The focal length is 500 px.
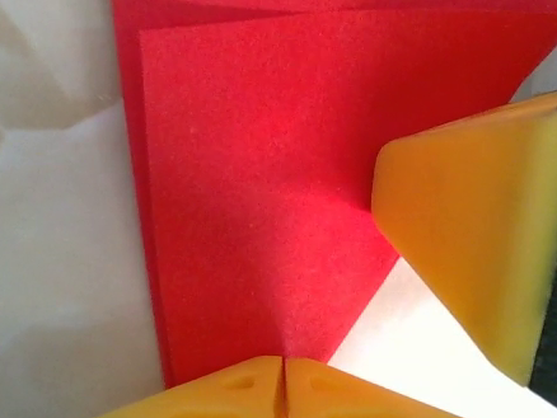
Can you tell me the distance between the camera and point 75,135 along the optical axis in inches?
2.63

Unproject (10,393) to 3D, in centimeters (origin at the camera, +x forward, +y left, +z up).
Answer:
(7.2, 3.9, -2.7)

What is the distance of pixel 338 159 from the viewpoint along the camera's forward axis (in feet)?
0.287

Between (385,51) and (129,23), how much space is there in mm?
44

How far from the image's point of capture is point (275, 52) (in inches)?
3.02

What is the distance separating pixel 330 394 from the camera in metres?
0.075

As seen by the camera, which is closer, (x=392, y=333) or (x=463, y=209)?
(x=463, y=209)

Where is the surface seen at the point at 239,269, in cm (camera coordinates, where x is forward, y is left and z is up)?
(8.3, 0.6, -1.0)

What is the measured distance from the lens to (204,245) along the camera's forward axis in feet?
0.260

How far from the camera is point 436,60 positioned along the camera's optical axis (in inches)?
3.63

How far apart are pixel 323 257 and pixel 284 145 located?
0.89 inches

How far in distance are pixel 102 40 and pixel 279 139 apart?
3.0 centimetres

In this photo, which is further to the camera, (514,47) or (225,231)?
(514,47)

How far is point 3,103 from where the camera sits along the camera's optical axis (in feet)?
0.203

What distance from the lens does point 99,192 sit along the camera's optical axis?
70mm

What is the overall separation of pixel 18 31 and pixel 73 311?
0.128ft

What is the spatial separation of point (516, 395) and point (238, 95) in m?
0.117

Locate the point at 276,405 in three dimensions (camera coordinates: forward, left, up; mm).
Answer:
(76, 0, -30)

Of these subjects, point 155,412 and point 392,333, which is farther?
point 392,333

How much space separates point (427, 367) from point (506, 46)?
73mm

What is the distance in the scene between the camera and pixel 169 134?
7.2cm
